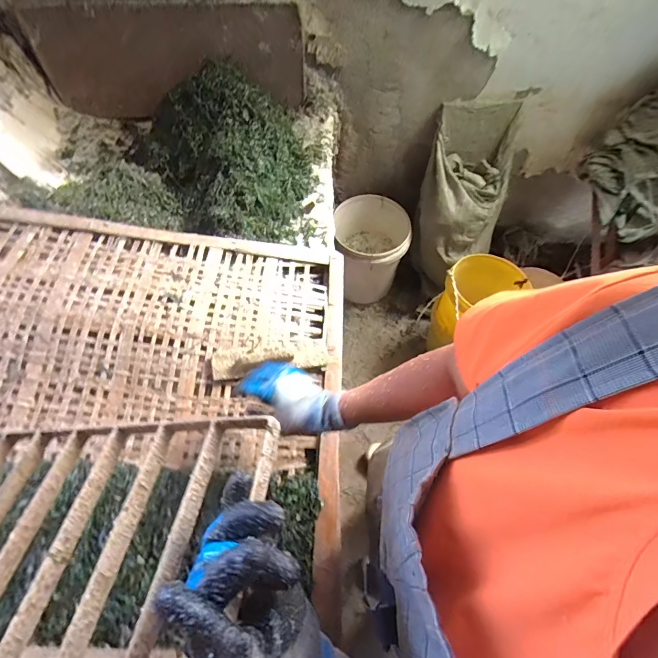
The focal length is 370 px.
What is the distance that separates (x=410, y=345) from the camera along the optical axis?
1.58 metres

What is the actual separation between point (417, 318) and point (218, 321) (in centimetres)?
107.2

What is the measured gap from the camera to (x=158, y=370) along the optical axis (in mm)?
700

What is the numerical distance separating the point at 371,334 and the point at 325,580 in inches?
44.69

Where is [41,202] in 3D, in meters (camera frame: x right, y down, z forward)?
(-0.705, -0.311, 0.918)

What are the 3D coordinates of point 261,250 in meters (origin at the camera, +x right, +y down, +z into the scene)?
(-0.159, -0.185, 0.888)

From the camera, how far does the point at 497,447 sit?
0.746 feet

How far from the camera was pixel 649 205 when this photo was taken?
130.1 centimetres

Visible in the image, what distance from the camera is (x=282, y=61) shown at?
1.07 metres

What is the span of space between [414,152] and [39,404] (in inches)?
53.01

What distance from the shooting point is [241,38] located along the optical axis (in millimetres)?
1006

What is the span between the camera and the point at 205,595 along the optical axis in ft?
0.71

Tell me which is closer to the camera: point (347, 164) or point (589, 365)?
point (589, 365)

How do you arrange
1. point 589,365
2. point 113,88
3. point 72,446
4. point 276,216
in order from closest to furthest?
1. point 589,365
2. point 72,446
3. point 276,216
4. point 113,88

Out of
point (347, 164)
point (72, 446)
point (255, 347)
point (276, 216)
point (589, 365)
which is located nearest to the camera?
point (589, 365)

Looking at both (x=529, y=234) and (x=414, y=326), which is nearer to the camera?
(x=414, y=326)

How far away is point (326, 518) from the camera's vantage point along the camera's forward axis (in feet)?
1.99

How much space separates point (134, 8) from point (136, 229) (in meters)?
0.64

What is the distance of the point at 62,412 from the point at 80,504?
15.57 inches

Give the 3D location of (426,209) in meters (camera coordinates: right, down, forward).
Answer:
(0.347, -0.423, 1.329)

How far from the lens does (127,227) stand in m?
0.83

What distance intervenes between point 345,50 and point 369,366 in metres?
1.09

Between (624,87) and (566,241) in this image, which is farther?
(566,241)
